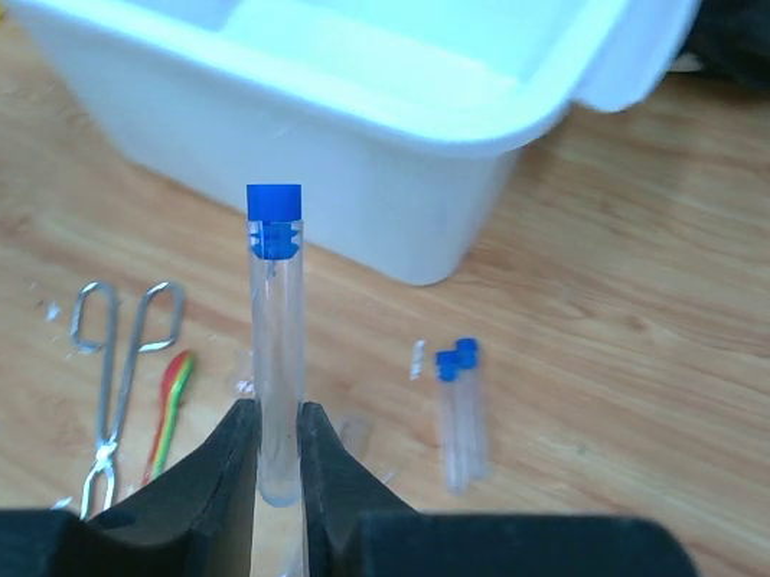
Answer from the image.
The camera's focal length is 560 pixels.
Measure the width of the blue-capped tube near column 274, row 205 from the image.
Close to 1.2 cm.
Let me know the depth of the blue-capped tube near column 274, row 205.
That's 12.5 cm.
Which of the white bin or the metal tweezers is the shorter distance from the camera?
Looks like the white bin.
